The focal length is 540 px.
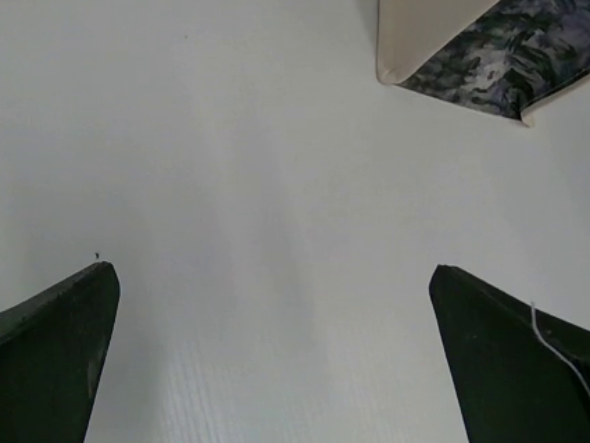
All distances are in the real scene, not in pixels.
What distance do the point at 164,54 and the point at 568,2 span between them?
0.285m

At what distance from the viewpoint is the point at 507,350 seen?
105mm

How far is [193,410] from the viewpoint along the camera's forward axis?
0.290 meters

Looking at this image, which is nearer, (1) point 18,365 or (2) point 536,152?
(1) point 18,365

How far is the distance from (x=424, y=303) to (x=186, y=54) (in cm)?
22.9

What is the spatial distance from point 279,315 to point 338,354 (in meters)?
0.045

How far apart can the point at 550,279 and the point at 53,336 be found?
1.339 feet

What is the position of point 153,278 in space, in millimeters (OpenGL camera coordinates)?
(-79, -32, -300)

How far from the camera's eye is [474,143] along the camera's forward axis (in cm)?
43.6

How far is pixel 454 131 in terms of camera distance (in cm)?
43.1

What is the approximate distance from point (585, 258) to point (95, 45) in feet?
1.346

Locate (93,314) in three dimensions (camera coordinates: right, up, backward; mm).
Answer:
(-49, -23, -131)

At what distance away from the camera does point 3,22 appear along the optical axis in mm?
303

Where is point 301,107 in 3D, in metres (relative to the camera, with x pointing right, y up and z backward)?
(0.005, 0.079, -0.374)

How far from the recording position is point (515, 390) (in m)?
0.101

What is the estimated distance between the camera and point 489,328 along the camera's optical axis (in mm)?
114

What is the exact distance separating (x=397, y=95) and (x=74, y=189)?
247 millimetres

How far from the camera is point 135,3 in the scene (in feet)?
1.124

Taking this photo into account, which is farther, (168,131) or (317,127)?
(317,127)

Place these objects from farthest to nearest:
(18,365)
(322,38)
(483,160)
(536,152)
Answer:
(536,152) > (483,160) > (322,38) > (18,365)

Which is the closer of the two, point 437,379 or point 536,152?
point 437,379

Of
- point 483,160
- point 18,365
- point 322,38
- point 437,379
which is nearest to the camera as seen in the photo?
point 18,365

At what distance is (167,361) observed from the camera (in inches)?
11.45
